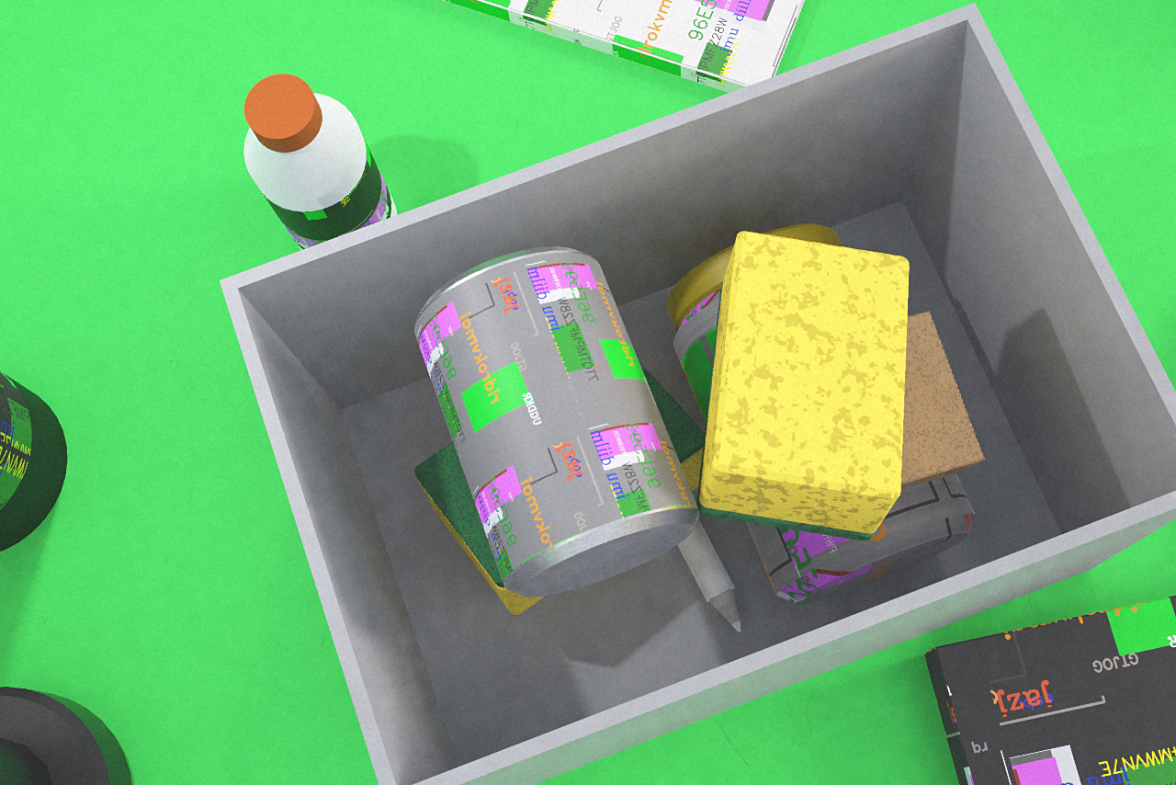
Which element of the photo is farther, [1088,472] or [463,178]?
[463,178]

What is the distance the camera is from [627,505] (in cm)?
48.5

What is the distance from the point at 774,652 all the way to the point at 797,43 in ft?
1.200

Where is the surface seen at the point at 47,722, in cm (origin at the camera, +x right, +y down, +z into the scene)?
(-23.4, 14.3, 62.6)

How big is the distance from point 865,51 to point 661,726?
0.274 m

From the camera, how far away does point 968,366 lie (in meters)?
0.678

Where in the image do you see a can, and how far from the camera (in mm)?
(553, 421), 493 mm

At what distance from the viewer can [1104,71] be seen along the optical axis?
0.718 meters

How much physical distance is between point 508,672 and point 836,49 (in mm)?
349

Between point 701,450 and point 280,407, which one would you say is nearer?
point 280,407

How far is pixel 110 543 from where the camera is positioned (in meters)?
0.683

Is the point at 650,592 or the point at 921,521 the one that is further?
the point at 650,592

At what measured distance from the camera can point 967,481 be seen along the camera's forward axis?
0.663 metres

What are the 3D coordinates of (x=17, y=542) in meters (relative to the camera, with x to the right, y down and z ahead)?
(-0.270, 0.071, 0.685)

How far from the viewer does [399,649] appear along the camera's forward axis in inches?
23.39

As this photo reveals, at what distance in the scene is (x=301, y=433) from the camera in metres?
0.553

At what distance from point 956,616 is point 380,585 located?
24.3cm

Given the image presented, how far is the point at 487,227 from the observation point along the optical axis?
1.838ft
